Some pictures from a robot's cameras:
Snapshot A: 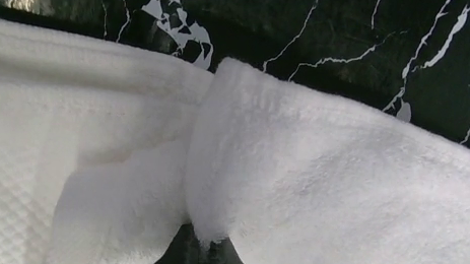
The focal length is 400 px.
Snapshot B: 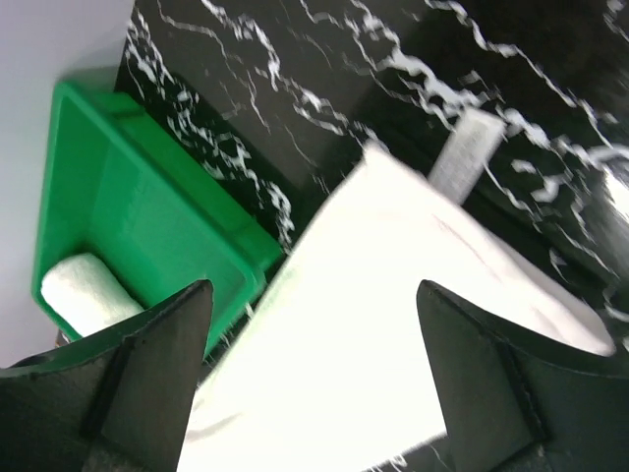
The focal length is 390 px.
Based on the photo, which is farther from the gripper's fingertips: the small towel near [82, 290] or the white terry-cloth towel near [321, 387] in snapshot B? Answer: The small towel
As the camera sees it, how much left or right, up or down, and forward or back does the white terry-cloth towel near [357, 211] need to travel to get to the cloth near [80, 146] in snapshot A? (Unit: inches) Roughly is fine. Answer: Left: 4 inches, up: 1 inch, back: 1 inch
